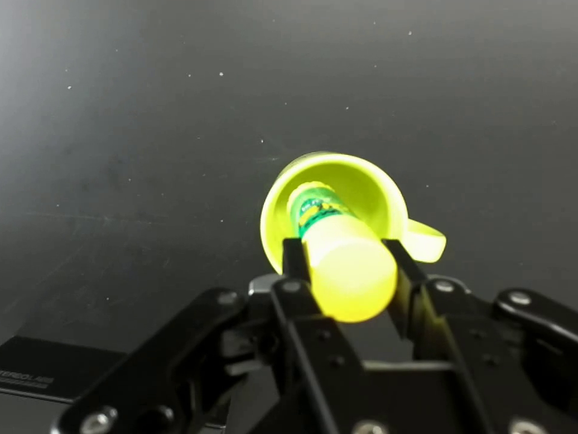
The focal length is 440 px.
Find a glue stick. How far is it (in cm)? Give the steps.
Pixel: (351, 264)
Edge pixels: (307, 259), (379, 238)
Size in pixels = √((379 − 307)² + (259 − 238)²) = 75 px
Physical size ≈ 2.5 cm
Distance from the camera = focal length × physical size / size in pixels = 440 × 2.5 / 75 = 14.7 cm
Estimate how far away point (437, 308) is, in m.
0.117
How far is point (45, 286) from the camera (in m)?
0.376
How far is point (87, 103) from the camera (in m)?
0.347
